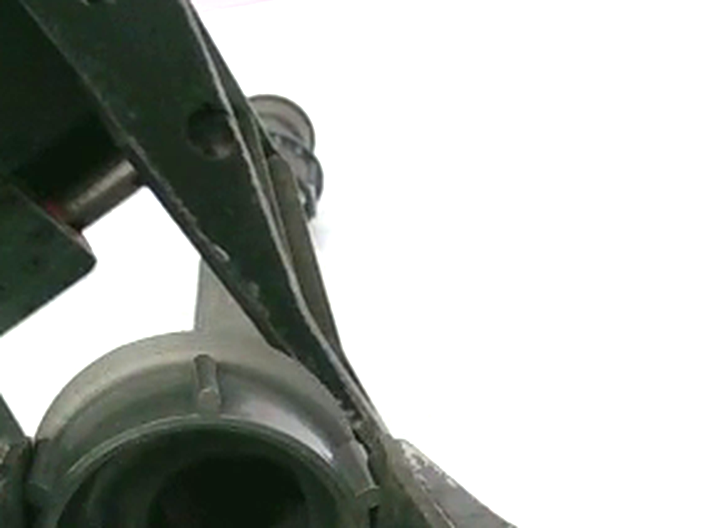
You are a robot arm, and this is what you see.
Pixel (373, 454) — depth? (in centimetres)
roughly 14.9 cm

